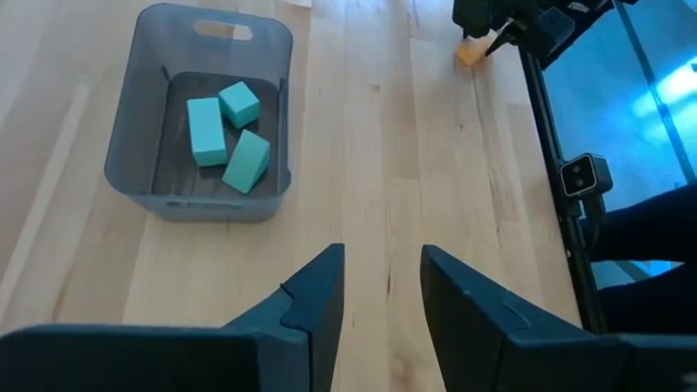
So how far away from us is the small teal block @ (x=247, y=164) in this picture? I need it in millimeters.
354mm.
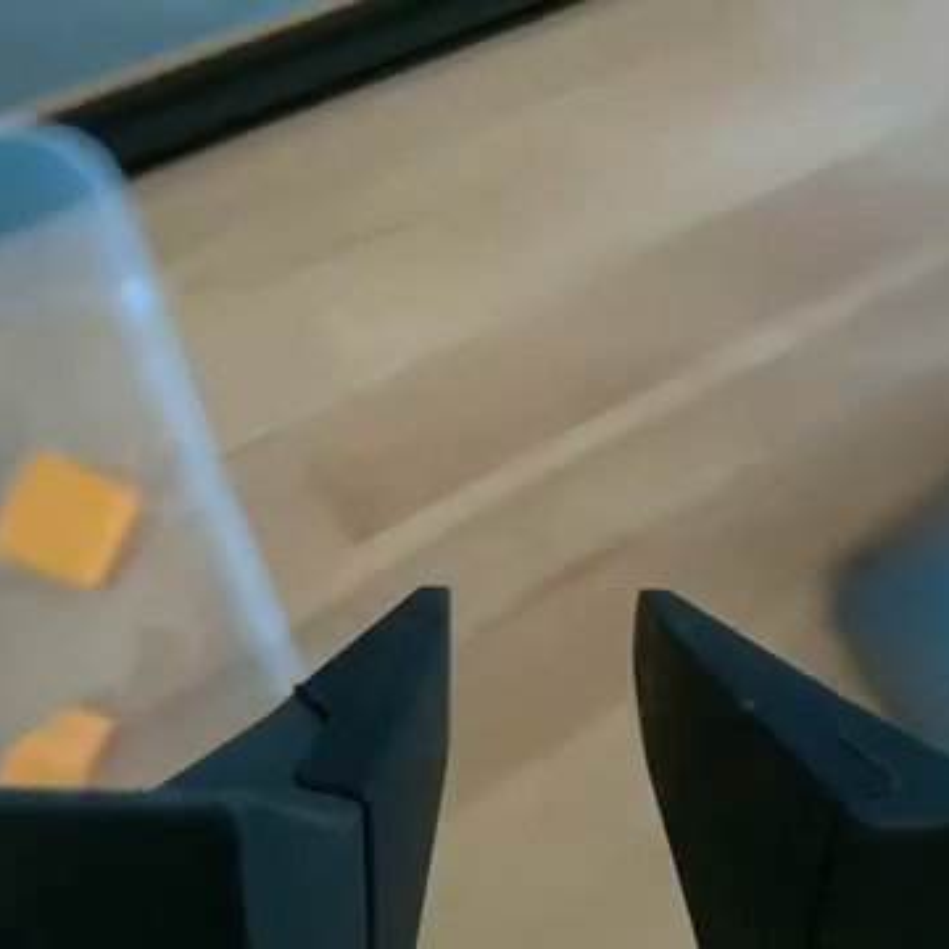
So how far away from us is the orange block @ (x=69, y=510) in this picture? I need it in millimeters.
252mm.
